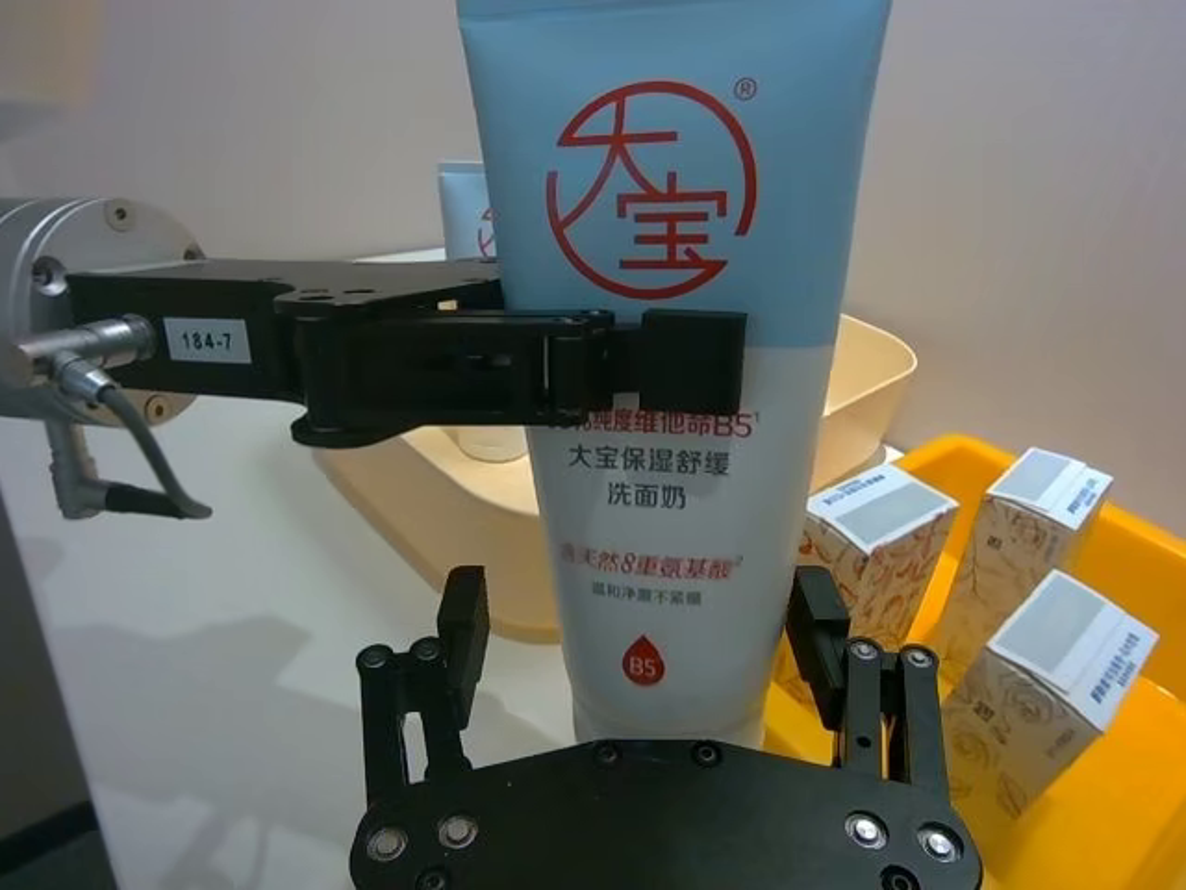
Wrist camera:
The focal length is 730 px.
Please check if the red circular logo at pixel column 701, row 203's width goes beyond 0.8 inches. (yes/no)
Yes
Which object has the greater depth, the red circular logo at pixel column 701, row 203 or the small white carton at pixel column 1040, row 694?
small white carton
